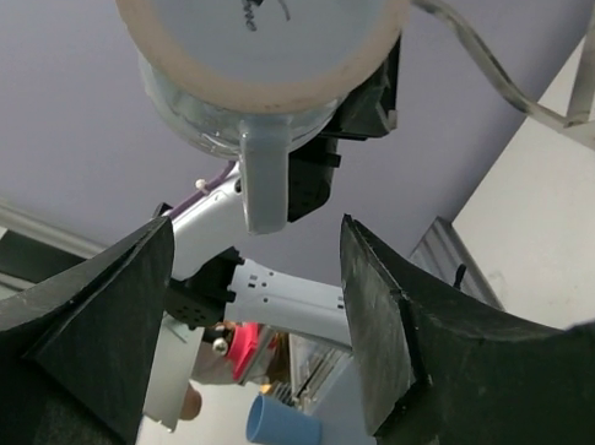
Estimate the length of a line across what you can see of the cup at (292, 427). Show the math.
Real size: about 14.6 cm
Endpoints: (248, 416), (321, 434)
Size in the image = sqrt((321 - 248)^2 + (434 - 416)^2) = 75 px
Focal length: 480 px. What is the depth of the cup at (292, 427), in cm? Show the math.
Depth = focal length * real size / size in the image = 480 * 14.6 / 75 = 93.4 cm
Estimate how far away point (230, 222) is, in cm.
44.0
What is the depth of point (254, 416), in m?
0.94
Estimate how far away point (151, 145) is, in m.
0.80
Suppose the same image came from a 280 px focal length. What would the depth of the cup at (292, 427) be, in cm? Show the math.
Depth = focal length * real size / size in the image = 280 * 14.6 / 75 = 54.5 cm
